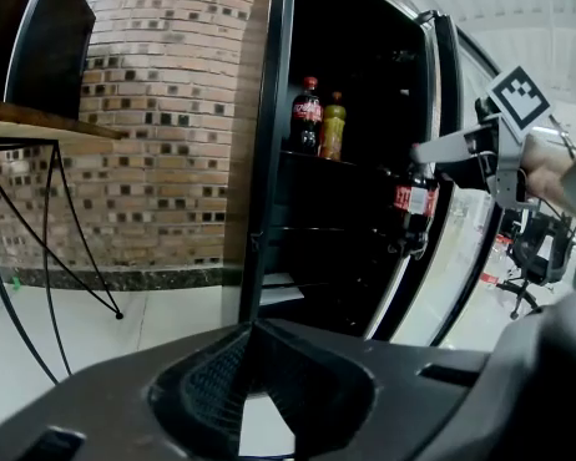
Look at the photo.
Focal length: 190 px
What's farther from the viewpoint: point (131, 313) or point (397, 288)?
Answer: point (131, 313)
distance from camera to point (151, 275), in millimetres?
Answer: about 823 mm
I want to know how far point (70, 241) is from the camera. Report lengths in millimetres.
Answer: about 527 mm
